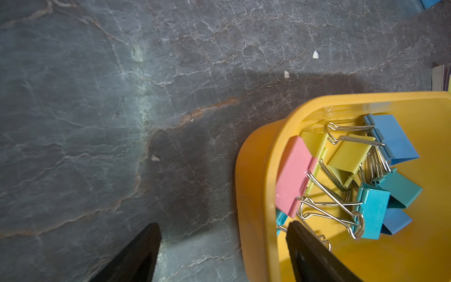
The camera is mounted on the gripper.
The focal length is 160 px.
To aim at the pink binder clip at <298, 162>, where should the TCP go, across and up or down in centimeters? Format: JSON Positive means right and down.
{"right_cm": 5.8, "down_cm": -1.7}
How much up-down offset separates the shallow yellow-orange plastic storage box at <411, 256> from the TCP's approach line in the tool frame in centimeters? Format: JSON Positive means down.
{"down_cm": 9.0}
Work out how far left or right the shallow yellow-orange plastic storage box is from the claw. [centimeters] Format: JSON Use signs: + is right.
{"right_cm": 19.8}
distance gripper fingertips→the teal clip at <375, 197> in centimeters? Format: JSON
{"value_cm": 17.4}
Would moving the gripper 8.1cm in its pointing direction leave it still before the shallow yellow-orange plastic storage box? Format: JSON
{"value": false}
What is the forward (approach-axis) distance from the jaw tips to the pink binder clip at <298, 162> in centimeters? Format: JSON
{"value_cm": 4.1}
